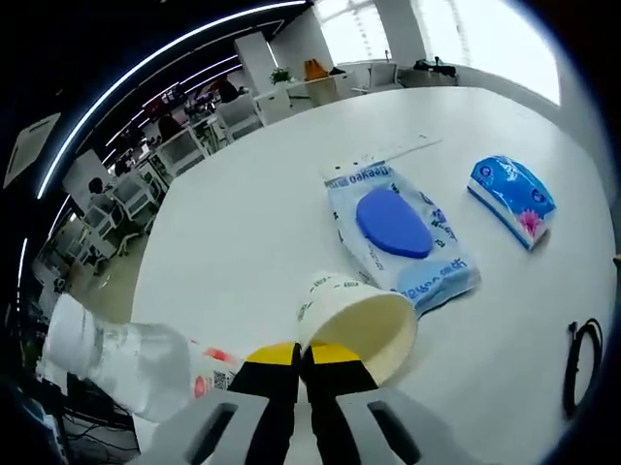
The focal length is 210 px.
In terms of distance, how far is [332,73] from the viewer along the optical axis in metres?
2.32

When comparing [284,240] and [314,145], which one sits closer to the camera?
[284,240]

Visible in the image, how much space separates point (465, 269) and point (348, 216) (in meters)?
0.15

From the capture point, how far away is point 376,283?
178mm

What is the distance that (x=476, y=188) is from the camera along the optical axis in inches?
8.29

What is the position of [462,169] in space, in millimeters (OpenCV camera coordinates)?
(278, -138, 269)

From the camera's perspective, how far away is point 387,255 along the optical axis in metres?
0.20

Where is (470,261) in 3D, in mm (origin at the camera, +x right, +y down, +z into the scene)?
(164, 15, 158)

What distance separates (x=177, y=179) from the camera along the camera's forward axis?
729mm

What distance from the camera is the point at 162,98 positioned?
2314mm

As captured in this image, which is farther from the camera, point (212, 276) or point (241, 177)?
point (241, 177)

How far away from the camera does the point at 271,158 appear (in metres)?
0.49

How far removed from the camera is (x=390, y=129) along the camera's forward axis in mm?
430

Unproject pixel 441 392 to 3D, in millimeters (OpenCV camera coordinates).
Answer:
(115, 125, 112)

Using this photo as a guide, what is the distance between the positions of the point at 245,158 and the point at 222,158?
0.511 feet

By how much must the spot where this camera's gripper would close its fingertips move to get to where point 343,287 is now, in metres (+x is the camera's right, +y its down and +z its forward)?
(0.023, -0.027, -0.010)

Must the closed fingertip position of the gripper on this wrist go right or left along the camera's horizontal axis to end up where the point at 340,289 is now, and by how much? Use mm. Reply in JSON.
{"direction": "right", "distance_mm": 21}

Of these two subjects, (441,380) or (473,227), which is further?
(473,227)

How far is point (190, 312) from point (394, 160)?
422mm

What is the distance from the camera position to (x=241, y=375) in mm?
68

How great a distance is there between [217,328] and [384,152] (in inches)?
16.32

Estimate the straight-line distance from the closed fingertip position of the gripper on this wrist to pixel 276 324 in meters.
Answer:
0.09

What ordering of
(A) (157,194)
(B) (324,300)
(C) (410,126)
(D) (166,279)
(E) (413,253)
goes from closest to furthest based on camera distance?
(B) (324,300) < (E) (413,253) < (D) (166,279) < (C) (410,126) < (A) (157,194)

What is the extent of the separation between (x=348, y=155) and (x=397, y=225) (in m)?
0.23

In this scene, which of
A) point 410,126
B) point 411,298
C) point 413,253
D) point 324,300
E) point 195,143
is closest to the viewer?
point 324,300

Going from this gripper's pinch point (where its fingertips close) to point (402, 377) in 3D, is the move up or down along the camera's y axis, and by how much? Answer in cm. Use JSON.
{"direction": "down", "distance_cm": 6.2}

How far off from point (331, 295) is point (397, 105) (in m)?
0.79
